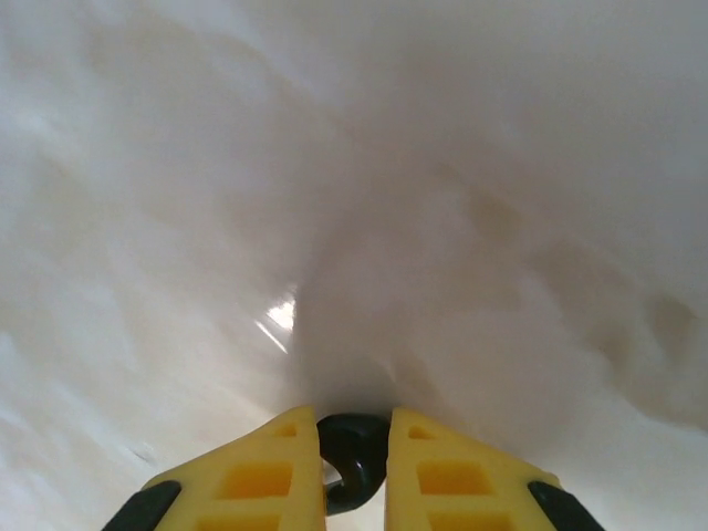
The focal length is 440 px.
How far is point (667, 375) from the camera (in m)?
0.078
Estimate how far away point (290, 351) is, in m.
0.091
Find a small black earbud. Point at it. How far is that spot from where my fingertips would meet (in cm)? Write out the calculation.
Where the fingertips would meet: pixel (357, 434), depth ~ 9.3 cm
Small black earbud: pixel (360, 459), depth ~ 8.8 cm
Forward = object depth - fingertip depth = 8.8 - 9.3 = -0.5 cm
Right of the fingertips ~ 0.1 cm
Down from the fingertips ~ 0.3 cm
Straight-line distance = sqrt(forward**2 + right**2 + down**2) = sqrt((-0.5)**2 + 0.1**2 + 0.3**2) = 0.6 cm
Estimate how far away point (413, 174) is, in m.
0.075
